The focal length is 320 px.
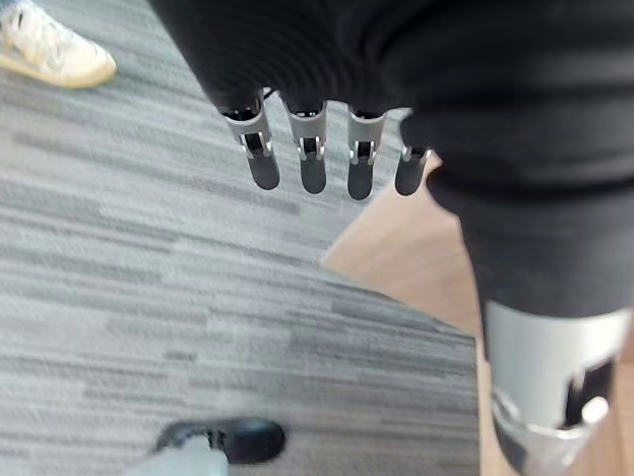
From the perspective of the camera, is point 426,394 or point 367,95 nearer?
point 367,95

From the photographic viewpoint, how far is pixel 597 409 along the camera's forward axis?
2.75 inches

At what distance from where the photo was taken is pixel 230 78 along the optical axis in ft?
0.299

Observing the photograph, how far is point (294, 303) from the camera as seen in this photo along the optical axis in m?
0.542

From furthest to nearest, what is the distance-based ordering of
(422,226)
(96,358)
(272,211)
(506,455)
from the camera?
(272,211), (96,358), (422,226), (506,455)

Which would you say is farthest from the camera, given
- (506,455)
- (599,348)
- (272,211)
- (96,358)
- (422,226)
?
(272,211)

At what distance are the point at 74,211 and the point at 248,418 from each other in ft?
1.369

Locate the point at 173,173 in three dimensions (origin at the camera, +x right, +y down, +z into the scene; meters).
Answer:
(-0.252, -0.112, 0.577)

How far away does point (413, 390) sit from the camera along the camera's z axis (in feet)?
1.788

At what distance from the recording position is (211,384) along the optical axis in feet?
1.525

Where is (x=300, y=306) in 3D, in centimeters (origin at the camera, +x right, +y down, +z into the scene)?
(-2.9, 11.9, 54.2)

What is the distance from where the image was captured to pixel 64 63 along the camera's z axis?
0.552m

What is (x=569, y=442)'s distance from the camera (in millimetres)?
75

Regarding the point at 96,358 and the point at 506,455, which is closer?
the point at 506,455

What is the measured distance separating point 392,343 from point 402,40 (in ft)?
1.866

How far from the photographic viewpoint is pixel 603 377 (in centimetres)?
6.6

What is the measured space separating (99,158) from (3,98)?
0.595 feet

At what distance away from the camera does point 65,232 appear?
496 mm

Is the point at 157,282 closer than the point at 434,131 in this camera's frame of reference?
No

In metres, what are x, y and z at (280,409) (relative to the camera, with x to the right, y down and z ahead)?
(-0.055, 0.264, 0.476)

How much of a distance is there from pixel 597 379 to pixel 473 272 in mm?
34

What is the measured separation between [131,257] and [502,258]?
55.1 cm

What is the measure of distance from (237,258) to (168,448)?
0.286 metres
